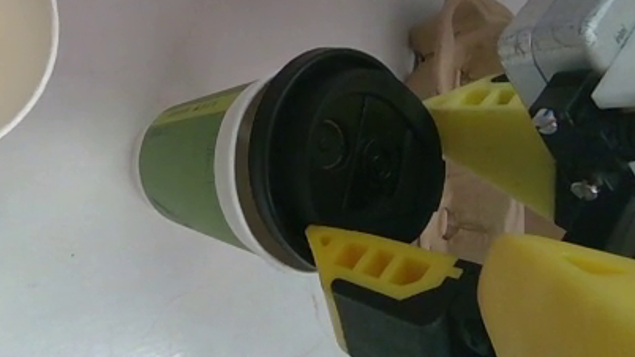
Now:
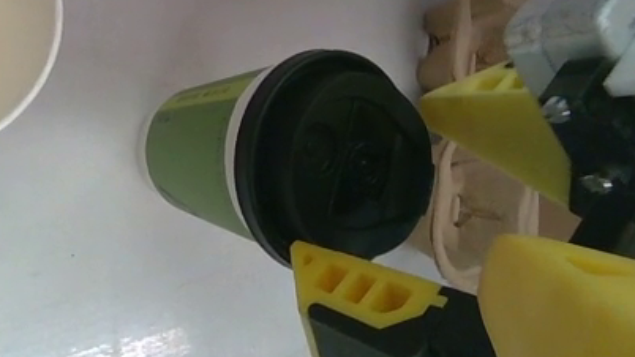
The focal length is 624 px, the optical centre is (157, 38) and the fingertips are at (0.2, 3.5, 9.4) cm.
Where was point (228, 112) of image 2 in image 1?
[217, 124]
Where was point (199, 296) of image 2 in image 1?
[192, 307]
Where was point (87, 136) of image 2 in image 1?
[82, 150]
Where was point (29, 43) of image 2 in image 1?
[26, 57]
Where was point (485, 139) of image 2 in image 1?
[473, 153]
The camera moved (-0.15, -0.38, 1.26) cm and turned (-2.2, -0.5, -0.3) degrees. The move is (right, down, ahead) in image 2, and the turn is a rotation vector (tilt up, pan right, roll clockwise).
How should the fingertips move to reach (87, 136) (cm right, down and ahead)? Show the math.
In image 1: (82, 150)
Lens distortion: small
Without the rotation = (82, 150) rotated by (2.2, 0.5, 0.3) degrees = (87, 125)
Shift in y = 125 - 136 = -11 px
Pixels from centre = 125 - 38 = 87 px
Depth = (focal length × move down - pixels from centre × move ahead) / shift = (624 × (-0.38) - 87 × 1.26) / (-11) = (-237.12 - 109.62) / (-11) = -346.74 / (-11) = 31.5 cm
Right of the camera = (x - centre x) × depth / focal length = (87 - 157) × 31.5 / 624 = -3.5 cm
Down from the camera = (y - centre y) × depth / focal length = (136 - 38) × 31.5 / 624 = 4.9 cm
From the fingertips = (right, down, depth) - fingertips = (-3.5, 4.9, 31.5) - (0.2, 3.5, 9.4) = (-3.7, 1.4, 22.1) cm
Would the fingertips close on that exact spot? no
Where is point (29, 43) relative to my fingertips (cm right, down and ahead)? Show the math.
In image 1: (26, 57)
Lens distortion: small
Without the rotation = (26, 57) rotated by (2.2, 0.5, 0.3) degrees = (32, 32)
Shift in y = 32 - 43 = -11 px
Pixels from centre = 32 - 38 = -6 px
Depth = (focal length × move down - pixels from centre × move ahead) / shift = (624 × (-0.38) - (-6) × 1.26) / (-11) = (-237.12 - (-7.56)) / (-11) = -229.56 / (-11) = 20.9 cm
Right of the camera = (x - centre x) × depth / focal length = (29 - 157) × 20.9 / 624 = -4.3 cm
Down from the camera = (y - centre y) × depth / focal length = (43 - 38) × 20.9 / 624 = 0.2 cm
From the fingertips = (right, down, depth) - fingertips = (-4.3, 0.2, 20.9) - (0.2, 3.5, 9.4) = (-4.5, -3.3, 11.5) cm
Would the fingertips close on that exact spot? no
